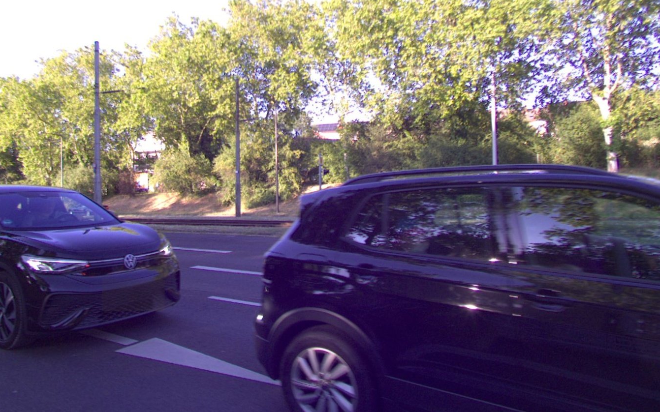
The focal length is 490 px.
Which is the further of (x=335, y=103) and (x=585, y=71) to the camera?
(x=335, y=103)

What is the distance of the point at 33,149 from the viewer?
67274mm

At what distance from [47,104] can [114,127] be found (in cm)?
1160

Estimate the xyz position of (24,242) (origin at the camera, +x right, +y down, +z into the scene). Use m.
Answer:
(-3.15, 0.38, 4.78)

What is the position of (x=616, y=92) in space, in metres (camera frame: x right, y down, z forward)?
(19.82, -7.77, 36.52)

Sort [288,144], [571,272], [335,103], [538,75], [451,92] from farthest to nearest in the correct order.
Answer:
[288,144] > [335,103] > [538,75] > [451,92] > [571,272]

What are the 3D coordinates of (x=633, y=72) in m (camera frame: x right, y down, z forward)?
(23.75, -10.38, 41.48)

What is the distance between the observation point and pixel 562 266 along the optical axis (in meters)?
3.13

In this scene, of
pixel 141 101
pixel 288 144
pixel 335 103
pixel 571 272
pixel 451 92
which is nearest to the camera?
pixel 571 272

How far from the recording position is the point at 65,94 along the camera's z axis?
61702 millimetres

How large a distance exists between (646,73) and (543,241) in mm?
42001

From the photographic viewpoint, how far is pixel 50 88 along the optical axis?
58.7 m

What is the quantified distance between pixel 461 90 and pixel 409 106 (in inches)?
434

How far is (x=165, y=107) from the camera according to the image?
5647 cm

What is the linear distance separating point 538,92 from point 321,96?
1807 centimetres

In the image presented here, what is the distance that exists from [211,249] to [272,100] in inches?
1496

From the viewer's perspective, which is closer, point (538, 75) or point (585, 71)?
point (585, 71)

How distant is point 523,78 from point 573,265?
120 ft

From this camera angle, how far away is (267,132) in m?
51.7

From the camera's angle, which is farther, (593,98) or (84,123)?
(84,123)

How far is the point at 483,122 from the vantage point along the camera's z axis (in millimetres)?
44275

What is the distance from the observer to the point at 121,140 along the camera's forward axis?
55.7m

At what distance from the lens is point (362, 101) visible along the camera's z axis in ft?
165
